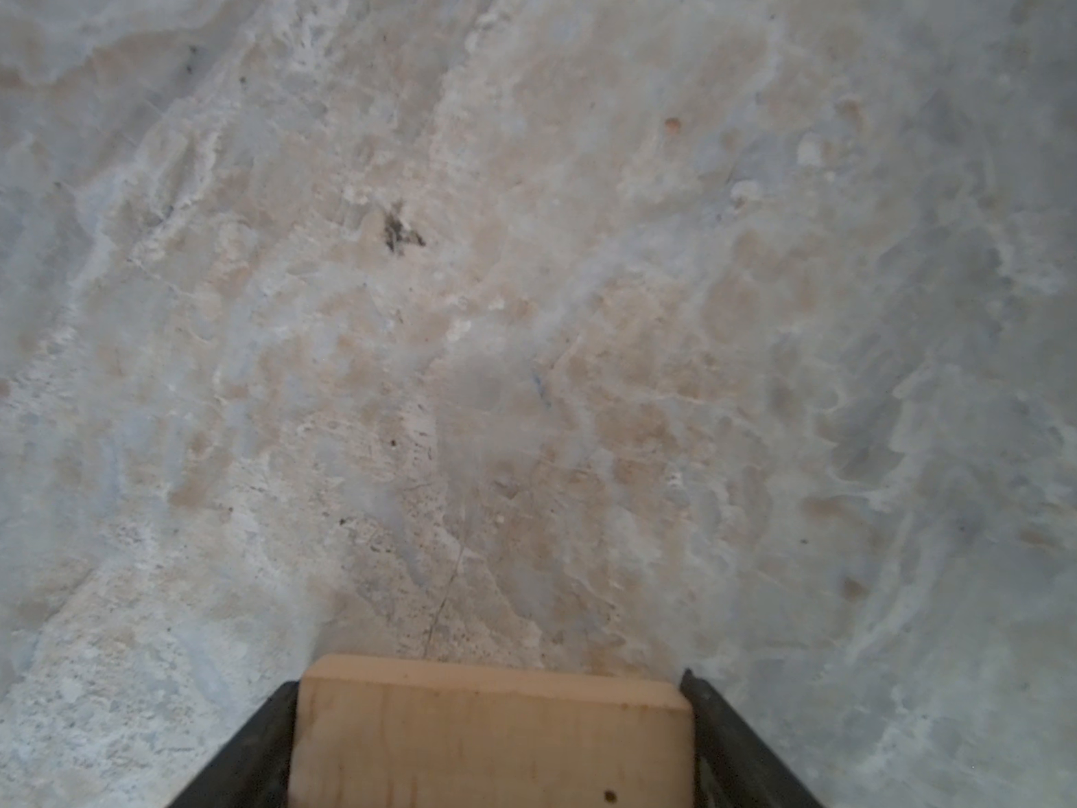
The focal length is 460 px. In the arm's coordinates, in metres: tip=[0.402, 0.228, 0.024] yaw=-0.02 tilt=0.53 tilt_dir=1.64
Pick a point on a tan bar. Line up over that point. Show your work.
Tan bar: at (493, 743)
Where the gripper would land: (485, 708)
Offset right in the image ≈ 0.002 m
Offset up in the image ≈ 0.001 m
Image right, in the arm's axes = (cos(yaw), sin(yaw)) = (cos(-0.02), sin(-0.02)) = (1.000, -0.020)
Image up, in the arm's axes = (-sin(yaw), cos(yaw)) = (0.020, 1.000)
Move = offset right · image right + offset up · image up = 0.002 · (1.000, -0.020) + 0.001 · (0.020, 1.000) = (0.002, 0.001) m
Target = tip + move = (0.402, 0.228) + (0.002, 0.001) = (0.404, 0.229) m
Length of the move = √(0.002² + 0.001²) = 0.002 m
Lined up before the move (within 0.02 m)? 0.002 < 0.02, so yes
